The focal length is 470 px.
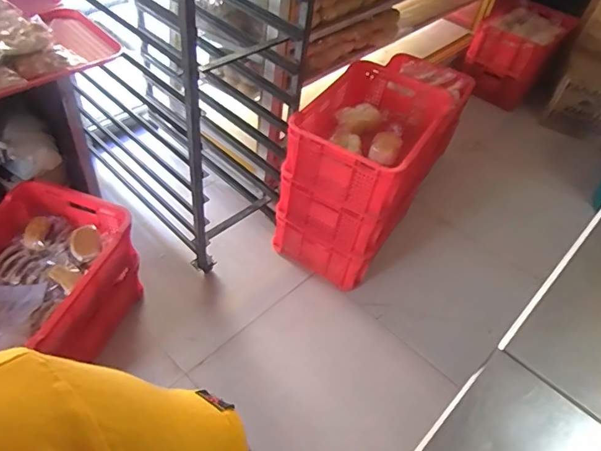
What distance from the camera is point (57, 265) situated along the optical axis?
1227 millimetres

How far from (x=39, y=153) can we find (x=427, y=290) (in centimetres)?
132.2

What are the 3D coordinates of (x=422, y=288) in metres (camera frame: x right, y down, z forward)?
(0.416, 0.216, 1.662)

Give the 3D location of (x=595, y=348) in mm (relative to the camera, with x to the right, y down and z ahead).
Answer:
(451, 189, 765)

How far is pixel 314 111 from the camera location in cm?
148.8

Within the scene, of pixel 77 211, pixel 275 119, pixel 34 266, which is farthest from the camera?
pixel 275 119

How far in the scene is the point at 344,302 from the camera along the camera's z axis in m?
1.618

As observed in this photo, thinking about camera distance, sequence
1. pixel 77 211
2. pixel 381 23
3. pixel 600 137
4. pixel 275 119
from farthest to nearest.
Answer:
1. pixel 600 137
2. pixel 381 23
3. pixel 275 119
4. pixel 77 211

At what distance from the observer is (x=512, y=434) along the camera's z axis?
63.8cm

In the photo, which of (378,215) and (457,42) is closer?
(378,215)

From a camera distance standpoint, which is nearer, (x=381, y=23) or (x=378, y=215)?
(x=378, y=215)

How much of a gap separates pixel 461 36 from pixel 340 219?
1.724 metres

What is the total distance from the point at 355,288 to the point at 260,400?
52.8 cm

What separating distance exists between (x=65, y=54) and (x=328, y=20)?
0.976 meters

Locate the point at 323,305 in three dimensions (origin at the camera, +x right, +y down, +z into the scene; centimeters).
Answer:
(7.4, 26.6, 158.5)

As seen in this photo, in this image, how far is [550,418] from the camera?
665 millimetres

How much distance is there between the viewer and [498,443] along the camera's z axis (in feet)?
2.058

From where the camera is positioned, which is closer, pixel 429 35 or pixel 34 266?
pixel 34 266

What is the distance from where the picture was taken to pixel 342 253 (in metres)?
1.554

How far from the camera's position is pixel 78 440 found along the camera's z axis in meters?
0.161

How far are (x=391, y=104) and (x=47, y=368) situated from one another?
5.675 feet

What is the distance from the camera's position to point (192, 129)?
1124mm

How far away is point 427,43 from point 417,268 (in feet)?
4.562
